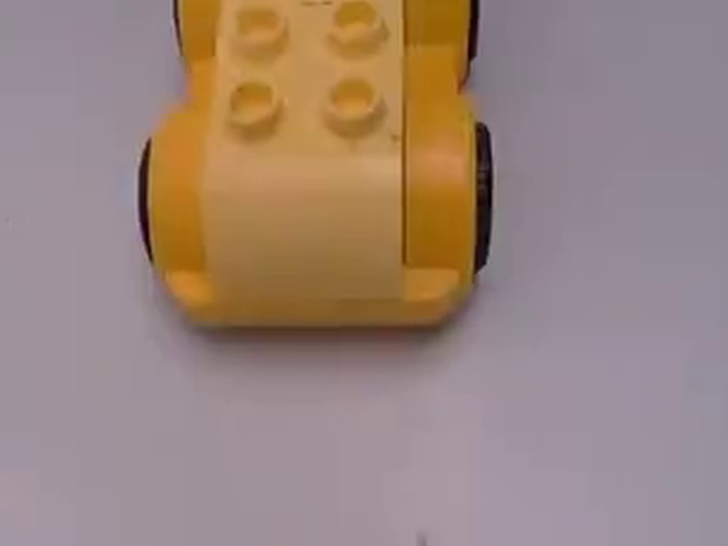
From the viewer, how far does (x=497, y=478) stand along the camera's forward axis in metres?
0.16

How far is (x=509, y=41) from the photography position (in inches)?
8.21

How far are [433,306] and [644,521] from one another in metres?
0.05

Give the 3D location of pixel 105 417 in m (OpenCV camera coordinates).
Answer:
(-0.049, 0.027, 0.171)

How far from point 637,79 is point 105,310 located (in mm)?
119

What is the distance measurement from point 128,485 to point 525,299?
0.269ft

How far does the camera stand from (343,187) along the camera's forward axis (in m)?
0.15

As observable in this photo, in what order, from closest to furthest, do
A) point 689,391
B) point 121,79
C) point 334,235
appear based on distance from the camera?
point 334,235
point 689,391
point 121,79

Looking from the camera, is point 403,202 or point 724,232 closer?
point 403,202

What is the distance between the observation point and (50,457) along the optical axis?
0.548 feet

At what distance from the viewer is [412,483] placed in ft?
0.53

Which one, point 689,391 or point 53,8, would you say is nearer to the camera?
point 689,391

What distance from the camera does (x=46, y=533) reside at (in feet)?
0.53

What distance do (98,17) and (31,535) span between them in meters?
0.12

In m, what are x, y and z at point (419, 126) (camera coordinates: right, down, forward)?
(0.009, -0.023, 0.156)

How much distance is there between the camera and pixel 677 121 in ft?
0.65

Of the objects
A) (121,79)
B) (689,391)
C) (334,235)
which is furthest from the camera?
(121,79)

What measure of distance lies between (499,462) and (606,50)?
9.4 cm

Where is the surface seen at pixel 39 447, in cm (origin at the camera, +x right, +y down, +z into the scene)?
(-6.2, 3.3, 16.8)

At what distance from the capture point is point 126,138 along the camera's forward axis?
0.20m

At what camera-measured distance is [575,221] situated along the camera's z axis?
18.7 centimetres

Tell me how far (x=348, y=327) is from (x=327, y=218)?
35 millimetres

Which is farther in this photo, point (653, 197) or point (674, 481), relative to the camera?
point (653, 197)
